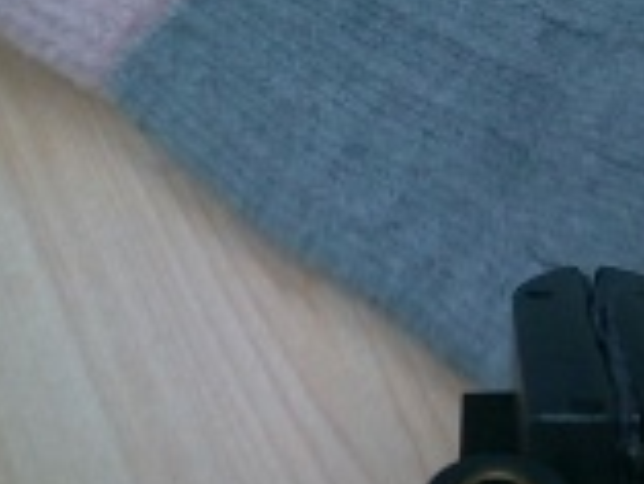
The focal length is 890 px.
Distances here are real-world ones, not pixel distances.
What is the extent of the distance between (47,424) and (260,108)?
64 mm

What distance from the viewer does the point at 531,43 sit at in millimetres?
154

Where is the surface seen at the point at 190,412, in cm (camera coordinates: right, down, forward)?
(-2.1, 2.8, 15.4)

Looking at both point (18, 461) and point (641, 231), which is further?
point (18, 461)

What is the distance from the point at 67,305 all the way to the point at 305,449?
0.173ft

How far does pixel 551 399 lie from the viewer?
0.076 m

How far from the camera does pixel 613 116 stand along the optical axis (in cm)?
14.4

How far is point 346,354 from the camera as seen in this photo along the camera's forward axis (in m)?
0.150

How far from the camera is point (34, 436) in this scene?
0.161 meters

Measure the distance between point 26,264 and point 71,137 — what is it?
26 millimetres

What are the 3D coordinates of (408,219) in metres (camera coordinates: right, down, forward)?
(0.015, -0.004, 0.148)

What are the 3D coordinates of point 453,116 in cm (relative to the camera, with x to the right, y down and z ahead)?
(2.3, -2.1, 15.3)

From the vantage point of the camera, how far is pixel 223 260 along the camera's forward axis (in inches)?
6.47

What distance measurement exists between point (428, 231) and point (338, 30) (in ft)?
0.138

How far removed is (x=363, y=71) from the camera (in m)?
0.160

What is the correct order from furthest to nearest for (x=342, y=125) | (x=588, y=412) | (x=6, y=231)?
(x=6, y=231) > (x=342, y=125) > (x=588, y=412)

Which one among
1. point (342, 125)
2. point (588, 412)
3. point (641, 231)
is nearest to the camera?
point (588, 412)

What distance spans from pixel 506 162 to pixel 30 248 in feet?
0.292

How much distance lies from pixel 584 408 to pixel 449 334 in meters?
0.066

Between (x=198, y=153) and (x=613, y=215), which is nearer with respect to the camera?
(x=613, y=215)

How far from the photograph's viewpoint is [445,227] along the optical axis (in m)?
0.146

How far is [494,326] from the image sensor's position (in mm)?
138

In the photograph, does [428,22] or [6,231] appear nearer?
[428,22]
